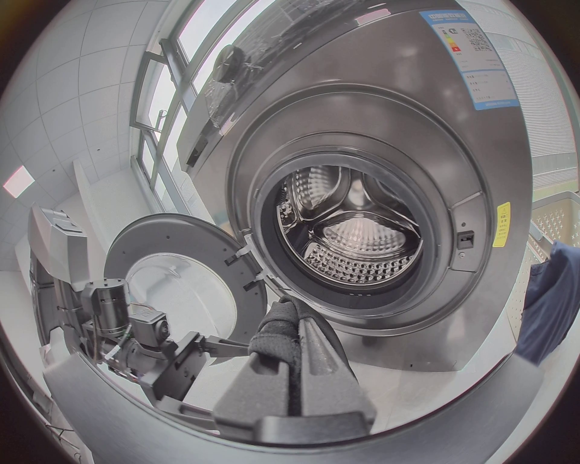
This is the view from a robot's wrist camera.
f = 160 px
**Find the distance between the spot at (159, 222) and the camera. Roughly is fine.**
Depth: 27 cm.

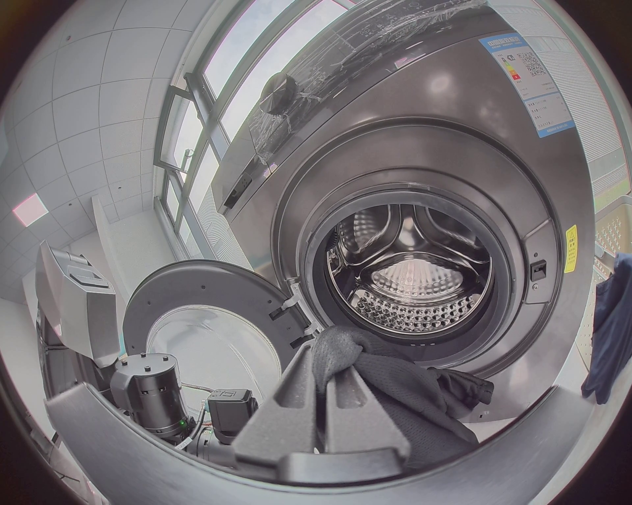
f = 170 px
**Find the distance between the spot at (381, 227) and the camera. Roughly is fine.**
Depth: 48 cm.

